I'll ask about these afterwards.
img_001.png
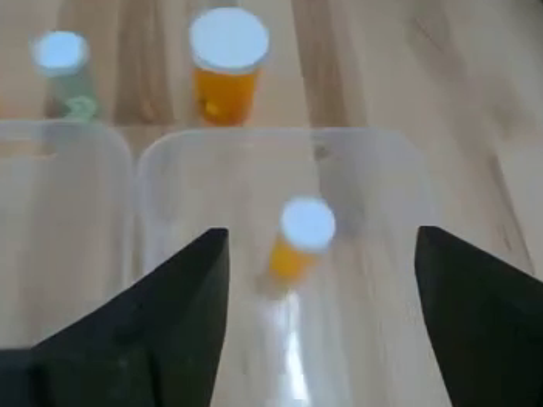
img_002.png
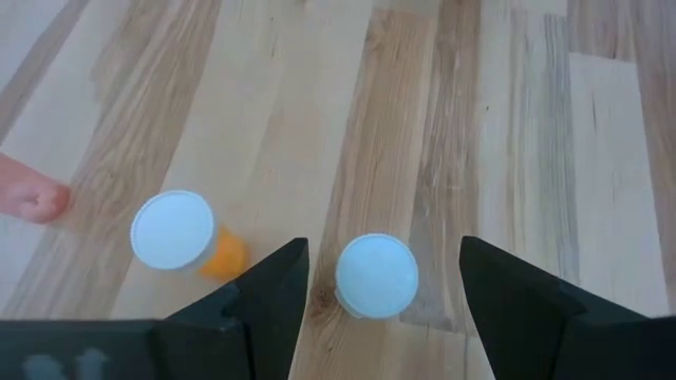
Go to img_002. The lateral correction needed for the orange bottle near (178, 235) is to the left.
